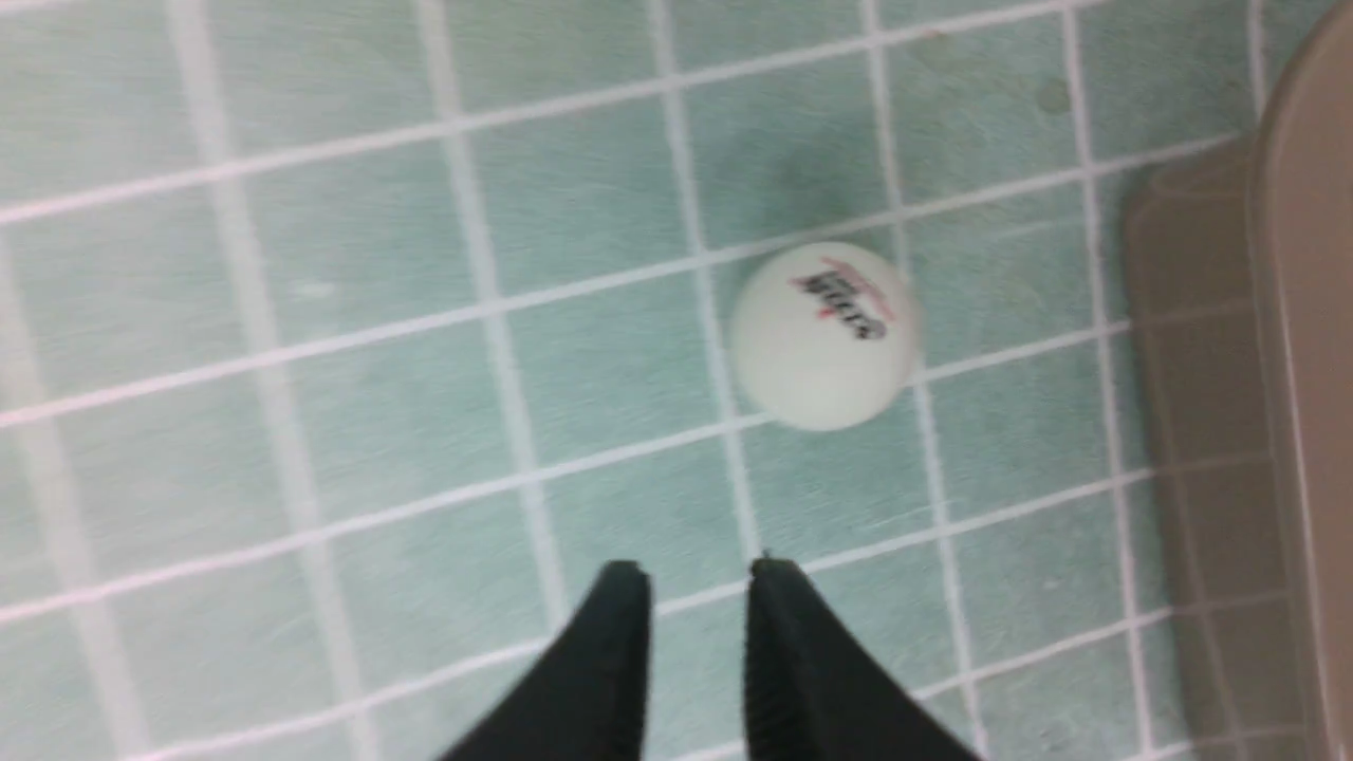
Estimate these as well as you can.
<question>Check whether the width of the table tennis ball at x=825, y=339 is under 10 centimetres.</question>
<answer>Yes</answer>
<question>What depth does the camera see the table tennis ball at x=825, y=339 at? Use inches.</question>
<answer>Approximately 7 inches</answer>
